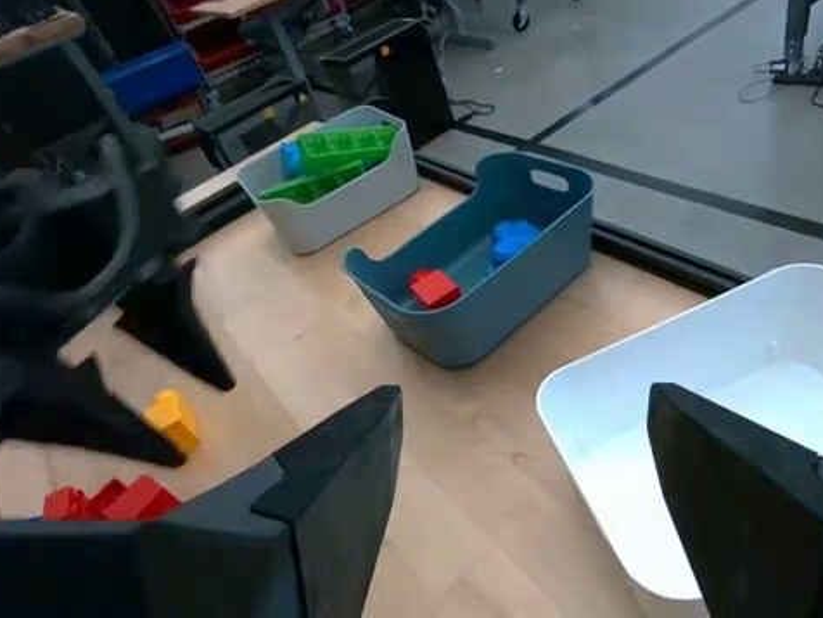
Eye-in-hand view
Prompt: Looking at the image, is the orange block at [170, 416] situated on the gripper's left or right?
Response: left

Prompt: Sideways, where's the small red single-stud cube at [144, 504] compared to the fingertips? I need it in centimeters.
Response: left by 24.8 centimeters

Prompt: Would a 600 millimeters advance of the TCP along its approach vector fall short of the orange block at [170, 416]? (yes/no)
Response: no

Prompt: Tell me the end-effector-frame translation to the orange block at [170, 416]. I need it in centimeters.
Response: left by 26.0 centimeters, then down by 18.5 centimeters, then forward by 29.9 centimeters

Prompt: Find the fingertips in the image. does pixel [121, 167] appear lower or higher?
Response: higher

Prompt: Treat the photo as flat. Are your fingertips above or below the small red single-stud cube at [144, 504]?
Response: above

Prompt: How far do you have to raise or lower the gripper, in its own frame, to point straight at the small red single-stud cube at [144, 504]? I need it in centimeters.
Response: down by 21.5 centimeters

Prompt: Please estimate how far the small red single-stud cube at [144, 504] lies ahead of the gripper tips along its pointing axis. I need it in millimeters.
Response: ~228 millimeters

